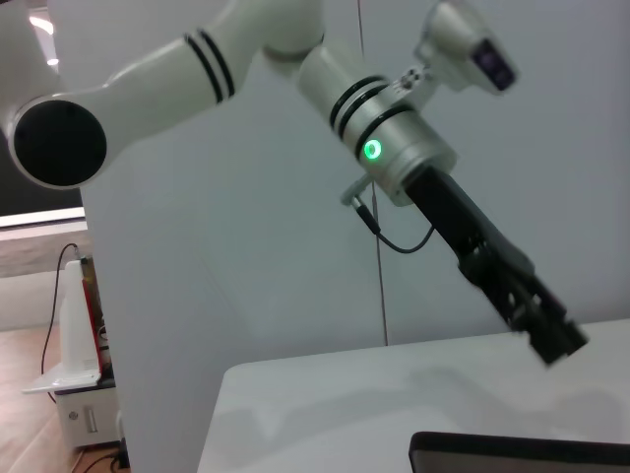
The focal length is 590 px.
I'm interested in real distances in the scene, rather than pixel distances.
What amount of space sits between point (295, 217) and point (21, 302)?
3.89 m

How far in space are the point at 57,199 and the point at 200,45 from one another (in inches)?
192.02

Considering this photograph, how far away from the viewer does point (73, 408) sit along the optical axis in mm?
2325

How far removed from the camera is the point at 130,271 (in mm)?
836

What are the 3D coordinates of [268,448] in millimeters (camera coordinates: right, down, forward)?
(-53, 209, 597)

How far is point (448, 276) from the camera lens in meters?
0.85

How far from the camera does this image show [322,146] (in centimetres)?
79.9

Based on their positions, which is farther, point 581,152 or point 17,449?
point 17,449

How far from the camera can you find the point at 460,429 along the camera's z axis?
2.001ft

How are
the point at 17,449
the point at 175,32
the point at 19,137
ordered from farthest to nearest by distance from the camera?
the point at 17,449, the point at 175,32, the point at 19,137

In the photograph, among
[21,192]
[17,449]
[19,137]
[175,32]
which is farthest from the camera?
[21,192]

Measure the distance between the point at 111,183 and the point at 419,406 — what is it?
490 mm

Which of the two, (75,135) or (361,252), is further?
(361,252)

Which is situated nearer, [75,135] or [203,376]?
[75,135]

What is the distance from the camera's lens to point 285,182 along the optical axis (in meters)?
0.81

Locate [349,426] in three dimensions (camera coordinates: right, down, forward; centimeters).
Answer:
(3.0, 19.8, 63.2)

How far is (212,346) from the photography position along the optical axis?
33.90 inches

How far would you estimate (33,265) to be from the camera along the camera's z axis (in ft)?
15.11

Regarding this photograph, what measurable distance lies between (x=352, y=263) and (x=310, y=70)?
0.34 m

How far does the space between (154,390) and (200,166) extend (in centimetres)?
33.8

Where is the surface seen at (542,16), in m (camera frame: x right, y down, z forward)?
(0.283, -0.284, 0.771)

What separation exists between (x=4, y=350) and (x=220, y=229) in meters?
3.31

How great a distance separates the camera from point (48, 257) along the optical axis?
4.72m
